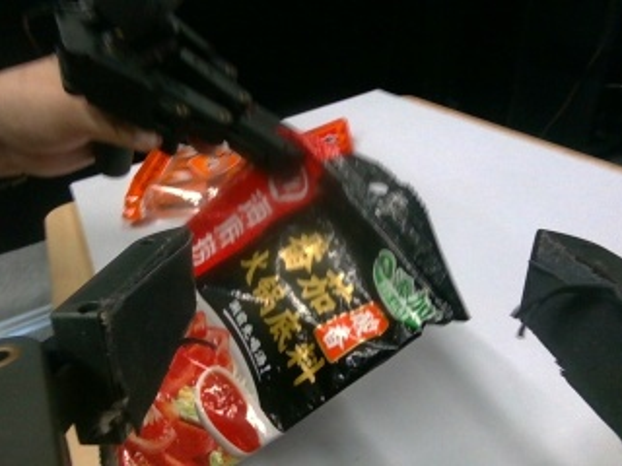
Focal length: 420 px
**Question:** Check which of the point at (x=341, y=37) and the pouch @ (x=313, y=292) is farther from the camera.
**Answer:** The point at (x=341, y=37)

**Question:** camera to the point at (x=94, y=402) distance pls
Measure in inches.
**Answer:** About 2.6 in

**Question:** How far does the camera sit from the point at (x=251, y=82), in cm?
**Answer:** About 130.5 cm

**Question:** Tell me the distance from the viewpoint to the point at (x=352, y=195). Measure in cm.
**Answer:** About 20.7 cm

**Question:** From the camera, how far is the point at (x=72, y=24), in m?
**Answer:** About 0.203 m

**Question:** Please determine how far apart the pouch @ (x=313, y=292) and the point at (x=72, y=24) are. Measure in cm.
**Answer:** About 17.3 cm

